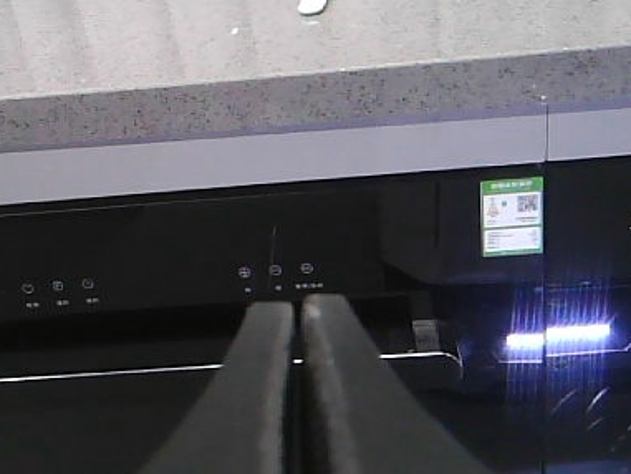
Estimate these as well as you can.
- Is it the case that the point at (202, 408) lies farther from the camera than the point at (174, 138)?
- no
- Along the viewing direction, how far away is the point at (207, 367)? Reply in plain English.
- Depth: 67 cm.
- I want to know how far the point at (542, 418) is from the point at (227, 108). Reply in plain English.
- About 38 cm apart.
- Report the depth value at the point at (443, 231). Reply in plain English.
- Close to 63 cm.
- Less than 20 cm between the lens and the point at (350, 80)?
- no
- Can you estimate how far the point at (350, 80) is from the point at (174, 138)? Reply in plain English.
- approx 13 cm
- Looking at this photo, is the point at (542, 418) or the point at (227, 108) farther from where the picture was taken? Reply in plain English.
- It would be the point at (542, 418).
